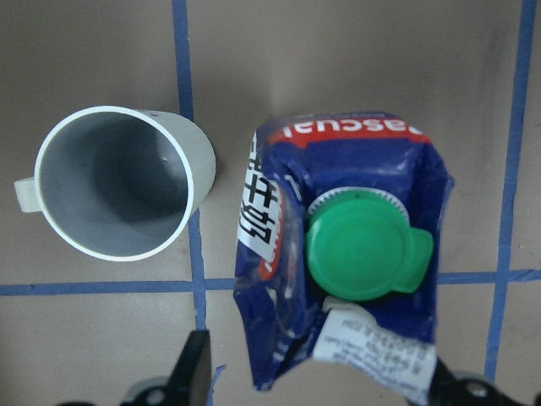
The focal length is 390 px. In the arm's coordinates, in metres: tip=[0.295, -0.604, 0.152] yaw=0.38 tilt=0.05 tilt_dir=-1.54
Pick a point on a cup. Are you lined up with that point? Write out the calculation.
Cup: pixel (122, 175)
Where the gripper would land: (290, 245)
Error right in the picture ≈ -0.126 m
Error up in the picture ≈ 0.059 m
Picture right, in the arm's axes = (cos(yaw), sin(yaw)) = (cos(0.38), sin(0.38)) = (0.929, 0.371)
Picture up, in the arm's axes = (-sin(yaw), cos(yaw)) = (-0.371, 0.929)
Move = error right × picture right + error up × picture up = -0.126 × (0.929, 0.371) + 0.059 × (-0.371, 0.929) = (-0.139, 0.008) m
New position = tip + move = (0.295, -0.604) + (-0.139, 0.008) = (0.156, -0.596) m
Length of the move = √((-0.139)² + 0.008²) = 0.139 m
Lined up (within 0.02 m)? 0.139 ≥ 0.02, so no
